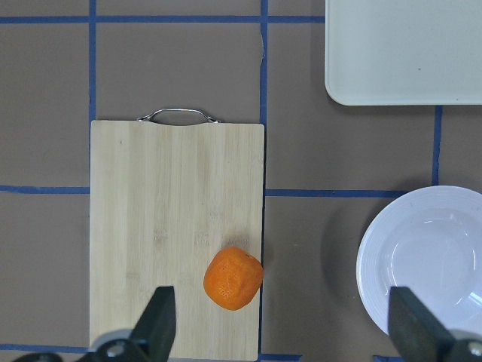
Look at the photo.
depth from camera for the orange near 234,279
42.5 centimeters.

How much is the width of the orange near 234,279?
6.8 centimeters.

